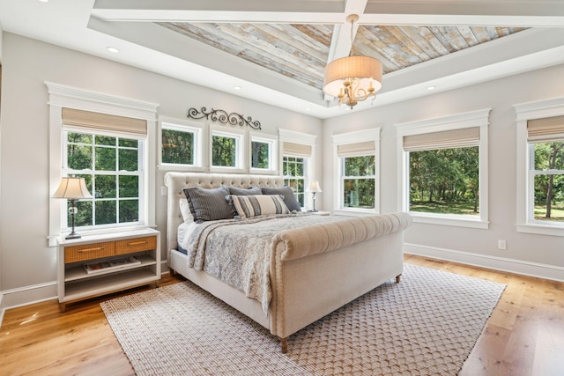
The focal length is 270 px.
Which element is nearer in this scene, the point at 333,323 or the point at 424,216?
the point at 333,323

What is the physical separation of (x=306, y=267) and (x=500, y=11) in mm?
2910

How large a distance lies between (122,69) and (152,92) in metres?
0.38

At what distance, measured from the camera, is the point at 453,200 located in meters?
4.18

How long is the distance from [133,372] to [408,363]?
1.74m

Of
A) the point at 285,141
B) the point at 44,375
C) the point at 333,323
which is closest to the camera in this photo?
the point at 44,375

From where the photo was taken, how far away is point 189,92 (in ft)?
12.3

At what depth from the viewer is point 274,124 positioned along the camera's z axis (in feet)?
15.8

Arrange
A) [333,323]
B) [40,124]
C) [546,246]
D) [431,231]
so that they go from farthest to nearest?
[431,231], [546,246], [40,124], [333,323]

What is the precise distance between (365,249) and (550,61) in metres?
3.16

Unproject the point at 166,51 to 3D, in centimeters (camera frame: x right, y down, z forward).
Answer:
(-128, -151, 295)

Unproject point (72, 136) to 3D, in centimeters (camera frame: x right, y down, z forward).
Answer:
(-230, -56, 294)

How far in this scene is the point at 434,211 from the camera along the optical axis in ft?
14.4

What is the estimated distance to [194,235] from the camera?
280 cm

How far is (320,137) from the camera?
573 centimetres

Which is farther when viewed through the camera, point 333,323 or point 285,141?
point 285,141

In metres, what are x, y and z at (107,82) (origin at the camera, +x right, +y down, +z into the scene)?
(-1.99, -1.21, 3.06)

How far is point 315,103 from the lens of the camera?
4727 millimetres

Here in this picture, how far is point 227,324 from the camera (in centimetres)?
221

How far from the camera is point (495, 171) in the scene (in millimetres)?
3623

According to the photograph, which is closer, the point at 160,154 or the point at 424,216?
the point at 160,154

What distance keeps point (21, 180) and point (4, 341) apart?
142 centimetres

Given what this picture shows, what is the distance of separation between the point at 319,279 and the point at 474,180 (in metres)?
3.29
